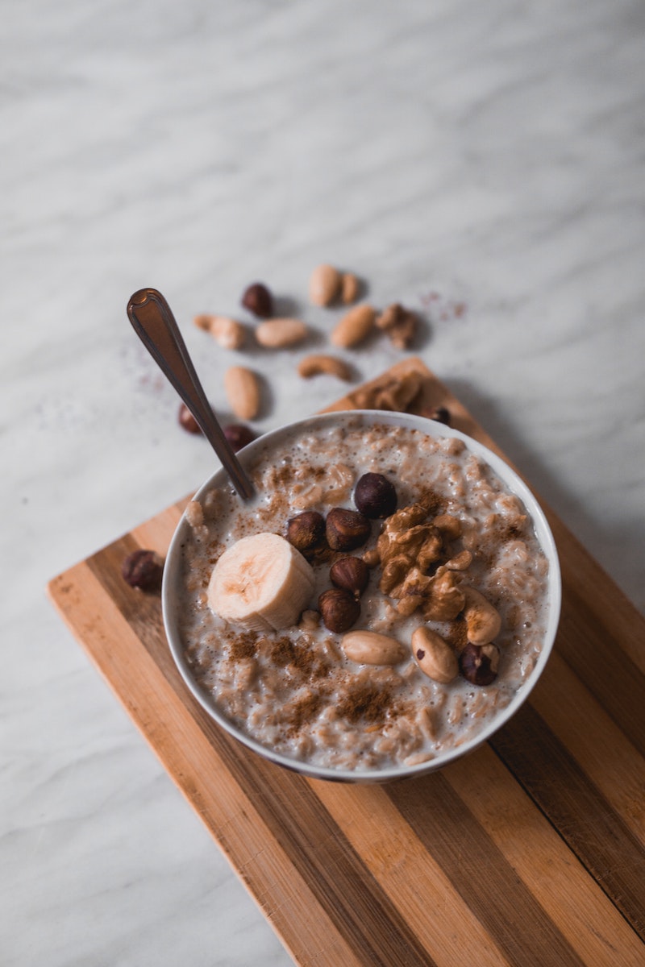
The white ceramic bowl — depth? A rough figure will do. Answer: 0.45m.
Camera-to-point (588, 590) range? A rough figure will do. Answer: 0.53m.
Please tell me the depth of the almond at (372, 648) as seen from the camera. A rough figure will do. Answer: 0.47m.
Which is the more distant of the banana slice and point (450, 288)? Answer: Point (450, 288).
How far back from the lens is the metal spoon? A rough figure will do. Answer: 0.48m.
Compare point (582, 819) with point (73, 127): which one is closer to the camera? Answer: Point (582, 819).
